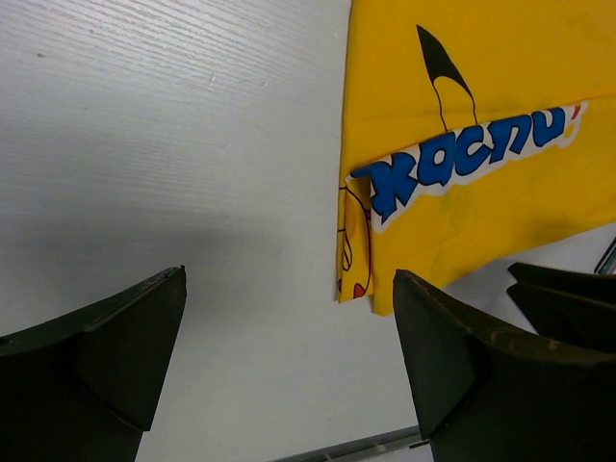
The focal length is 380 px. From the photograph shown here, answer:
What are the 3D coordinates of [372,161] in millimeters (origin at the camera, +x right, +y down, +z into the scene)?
(53, -54, 278)

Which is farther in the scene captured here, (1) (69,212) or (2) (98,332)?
(1) (69,212)

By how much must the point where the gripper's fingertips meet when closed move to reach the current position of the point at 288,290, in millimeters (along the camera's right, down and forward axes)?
(-4, 25, 138)

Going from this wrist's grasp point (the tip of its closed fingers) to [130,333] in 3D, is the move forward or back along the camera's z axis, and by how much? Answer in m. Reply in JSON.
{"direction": "back", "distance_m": 0.046}

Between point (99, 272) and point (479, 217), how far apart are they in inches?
12.27

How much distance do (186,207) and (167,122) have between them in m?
0.050

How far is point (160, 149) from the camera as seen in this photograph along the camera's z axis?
212 millimetres

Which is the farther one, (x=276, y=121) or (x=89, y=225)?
(x=276, y=121)

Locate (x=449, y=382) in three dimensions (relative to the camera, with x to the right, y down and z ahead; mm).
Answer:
(36, 36, 91)

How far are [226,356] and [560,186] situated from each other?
0.370m

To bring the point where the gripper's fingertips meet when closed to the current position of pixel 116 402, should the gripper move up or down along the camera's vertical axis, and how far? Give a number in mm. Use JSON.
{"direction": "down", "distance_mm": 26}

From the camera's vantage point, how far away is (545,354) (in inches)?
2.59

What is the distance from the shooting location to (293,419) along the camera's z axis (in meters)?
0.341

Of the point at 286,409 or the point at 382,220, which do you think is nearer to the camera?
the point at 382,220

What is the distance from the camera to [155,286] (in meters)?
0.120

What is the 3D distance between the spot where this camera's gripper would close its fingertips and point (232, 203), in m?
0.107

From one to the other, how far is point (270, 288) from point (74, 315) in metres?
0.189

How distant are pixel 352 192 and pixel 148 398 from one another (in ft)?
0.638

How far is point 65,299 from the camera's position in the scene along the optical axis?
21.7 centimetres

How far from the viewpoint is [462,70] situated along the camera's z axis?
28.6 cm

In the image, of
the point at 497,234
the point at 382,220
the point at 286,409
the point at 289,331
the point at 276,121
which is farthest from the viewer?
the point at 497,234

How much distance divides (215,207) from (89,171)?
0.237ft

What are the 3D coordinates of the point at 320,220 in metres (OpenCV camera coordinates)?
(0.015, -0.010, 0.278)

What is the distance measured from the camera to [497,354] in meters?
0.069

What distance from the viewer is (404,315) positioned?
13.2 centimetres

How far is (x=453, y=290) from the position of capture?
0.383 metres

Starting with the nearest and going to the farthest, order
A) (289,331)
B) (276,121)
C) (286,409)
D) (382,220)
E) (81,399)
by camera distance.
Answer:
(81,399) → (276,121) → (382,220) → (289,331) → (286,409)
